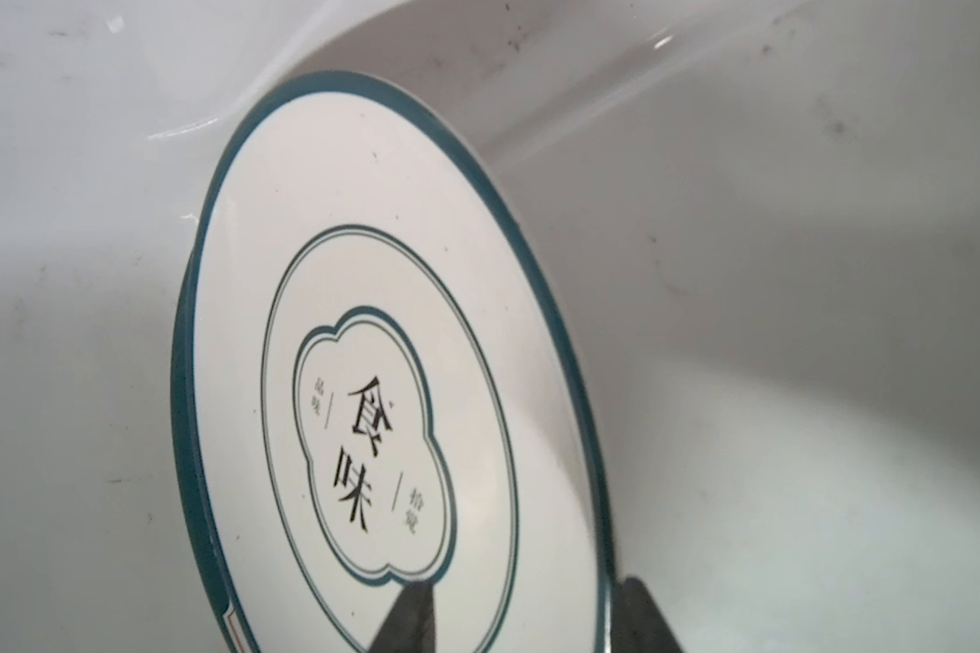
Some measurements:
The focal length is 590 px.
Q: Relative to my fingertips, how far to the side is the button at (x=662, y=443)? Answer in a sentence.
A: I don't see any button in this image.
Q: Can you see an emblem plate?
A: Yes.
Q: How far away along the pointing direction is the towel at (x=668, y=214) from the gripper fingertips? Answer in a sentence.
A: I don't see any towel in this image.
